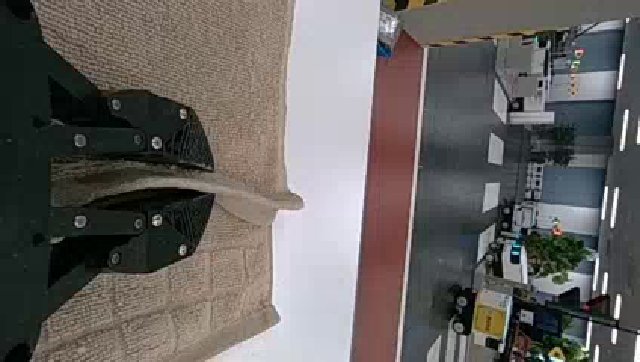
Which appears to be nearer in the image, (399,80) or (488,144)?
(399,80)

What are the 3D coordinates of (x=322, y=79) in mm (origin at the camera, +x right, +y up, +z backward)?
(-3, 96, -312)

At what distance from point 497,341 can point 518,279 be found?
6.115 feet

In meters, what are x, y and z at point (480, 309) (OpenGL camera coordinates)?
(2.120, -1.776, -4.428)

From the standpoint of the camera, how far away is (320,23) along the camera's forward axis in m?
0.302

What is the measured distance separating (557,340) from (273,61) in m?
13.254

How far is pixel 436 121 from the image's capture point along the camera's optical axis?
3.386 m

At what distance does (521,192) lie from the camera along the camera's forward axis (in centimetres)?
1105.5

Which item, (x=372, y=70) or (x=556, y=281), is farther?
(x=556, y=281)

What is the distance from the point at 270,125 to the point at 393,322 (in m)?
3.035

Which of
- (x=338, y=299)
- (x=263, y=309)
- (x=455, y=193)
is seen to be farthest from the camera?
(x=455, y=193)

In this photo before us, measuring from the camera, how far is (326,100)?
321 mm

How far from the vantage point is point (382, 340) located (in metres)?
2.793

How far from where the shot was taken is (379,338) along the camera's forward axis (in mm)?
2760

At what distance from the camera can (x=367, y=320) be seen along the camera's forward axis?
2560mm

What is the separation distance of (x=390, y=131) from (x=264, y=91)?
235.1cm

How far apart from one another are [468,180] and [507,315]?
6.180 ft

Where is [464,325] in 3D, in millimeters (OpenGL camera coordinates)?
(1979, -2071, -4626)

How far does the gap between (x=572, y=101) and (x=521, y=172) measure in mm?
3488

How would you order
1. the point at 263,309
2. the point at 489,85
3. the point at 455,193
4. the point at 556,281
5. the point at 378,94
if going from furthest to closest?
the point at 556,281 > the point at 489,85 > the point at 455,193 > the point at 378,94 > the point at 263,309

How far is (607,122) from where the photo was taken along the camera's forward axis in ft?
36.362

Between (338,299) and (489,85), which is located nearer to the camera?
(338,299)

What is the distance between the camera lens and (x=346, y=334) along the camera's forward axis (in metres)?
0.392
